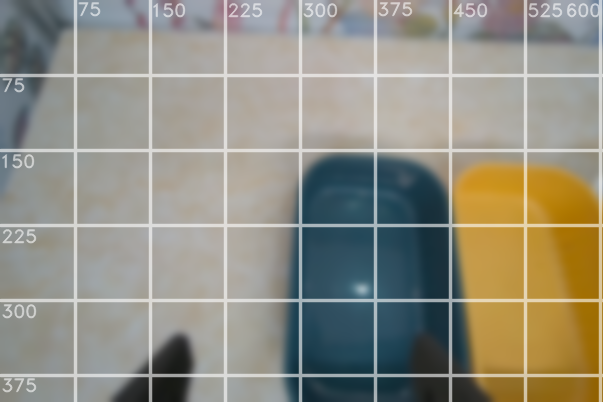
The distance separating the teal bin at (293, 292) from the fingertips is 19.0 cm.
